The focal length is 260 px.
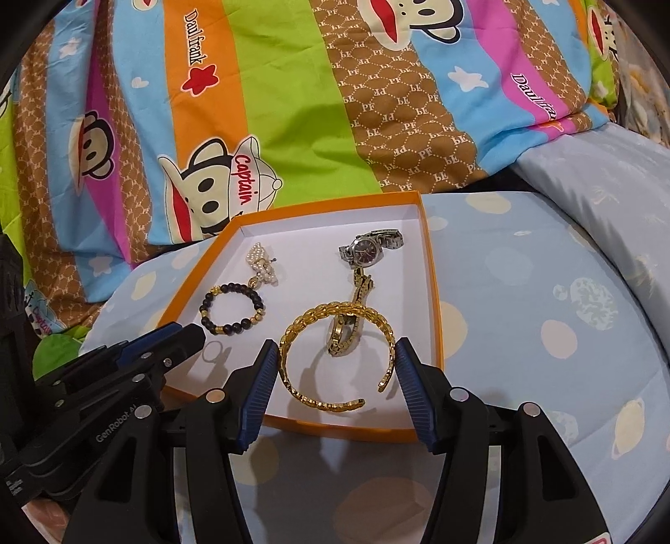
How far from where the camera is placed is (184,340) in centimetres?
13.8

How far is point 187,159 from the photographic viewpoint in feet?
1.080

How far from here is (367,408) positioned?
0.425 feet

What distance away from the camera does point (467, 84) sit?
0.273 m

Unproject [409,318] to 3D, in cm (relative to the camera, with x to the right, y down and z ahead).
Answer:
(4.8, 2.4, 16.5)

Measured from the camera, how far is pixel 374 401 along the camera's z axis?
0.131 m

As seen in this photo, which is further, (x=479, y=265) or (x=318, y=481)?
(x=479, y=265)

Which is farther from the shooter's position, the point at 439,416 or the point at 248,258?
the point at 248,258

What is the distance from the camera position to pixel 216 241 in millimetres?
253

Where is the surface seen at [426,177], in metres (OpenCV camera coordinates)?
(0.117, -0.135, 0.302)

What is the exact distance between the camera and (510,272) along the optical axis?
166mm

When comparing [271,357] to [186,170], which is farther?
[186,170]

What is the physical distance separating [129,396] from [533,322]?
218 millimetres

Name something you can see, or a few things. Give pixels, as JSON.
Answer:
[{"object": "pale blue pillow", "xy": [607, 209]}, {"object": "gold open bangle", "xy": [335, 356]}]

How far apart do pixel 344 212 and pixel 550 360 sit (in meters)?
0.220

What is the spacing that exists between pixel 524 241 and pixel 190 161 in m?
0.450

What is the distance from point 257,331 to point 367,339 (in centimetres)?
8.5

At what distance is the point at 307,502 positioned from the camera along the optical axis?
96 millimetres
